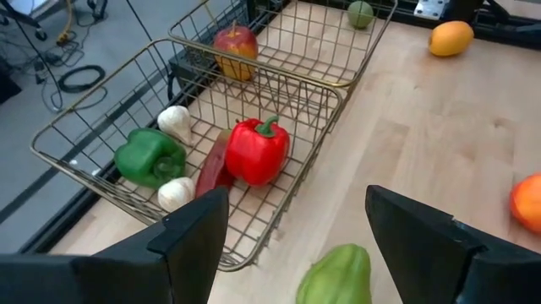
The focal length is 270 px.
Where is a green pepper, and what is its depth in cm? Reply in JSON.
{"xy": [150, 156], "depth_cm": 33.3}
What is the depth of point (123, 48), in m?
2.070
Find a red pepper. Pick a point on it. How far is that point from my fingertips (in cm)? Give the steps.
Where the fingertips would meet: pixel (298, 202), depth: about 11.0 cm
Red pepper: pixel (256, 152), depth: about 32.6 cm
Forward = object depth - fingertip depth = 32.6 - 11.0 = 21.6 cm
Right of the fingertips: about -2.9 cm
Down from the fingertips: about -2.1 cm
Total distance = sqrt(forward^2 + right^2 + down^2) = sqrt(21.6^2 + (-2.9)^2 + (-2.1)^2) = 21.9 cm
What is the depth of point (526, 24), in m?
0.525
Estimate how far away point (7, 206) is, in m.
1.354
